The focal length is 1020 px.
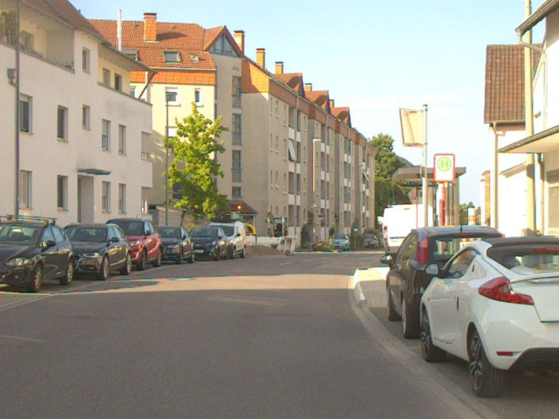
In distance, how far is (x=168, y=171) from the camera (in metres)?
69.4

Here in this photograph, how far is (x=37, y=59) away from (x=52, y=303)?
2230cm

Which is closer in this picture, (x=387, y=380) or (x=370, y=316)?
(x=387, y=380)

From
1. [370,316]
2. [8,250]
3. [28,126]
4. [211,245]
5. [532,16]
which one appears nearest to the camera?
[370,316]

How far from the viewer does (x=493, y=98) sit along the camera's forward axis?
49673 mm

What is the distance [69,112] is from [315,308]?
26929mm

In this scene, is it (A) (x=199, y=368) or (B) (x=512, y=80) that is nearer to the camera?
(A) (x=199, y=368)

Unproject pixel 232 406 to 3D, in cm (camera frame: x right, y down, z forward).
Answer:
(-39, 156, 848)

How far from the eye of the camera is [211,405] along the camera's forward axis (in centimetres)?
855

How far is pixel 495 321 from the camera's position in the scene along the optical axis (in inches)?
357

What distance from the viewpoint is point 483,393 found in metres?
9.42

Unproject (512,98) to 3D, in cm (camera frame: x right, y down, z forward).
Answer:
(1104, -503, 4940)

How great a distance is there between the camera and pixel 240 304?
747 inches

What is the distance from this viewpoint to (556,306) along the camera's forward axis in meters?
8.98

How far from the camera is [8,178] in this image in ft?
120

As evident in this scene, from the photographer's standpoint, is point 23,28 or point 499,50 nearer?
point 23,28

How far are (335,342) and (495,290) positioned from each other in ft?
14.7

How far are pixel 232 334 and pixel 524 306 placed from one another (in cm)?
573

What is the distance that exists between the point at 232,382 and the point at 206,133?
205ft

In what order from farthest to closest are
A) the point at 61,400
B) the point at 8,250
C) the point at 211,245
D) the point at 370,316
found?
1. the point at 211,245
2. the point at 8,250
3. the point at 370,316
4. the point at 61,400

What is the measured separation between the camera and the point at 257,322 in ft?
51.7

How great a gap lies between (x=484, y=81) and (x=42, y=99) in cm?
2224

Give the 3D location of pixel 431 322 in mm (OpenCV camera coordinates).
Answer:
(1676, 1193, 11462)
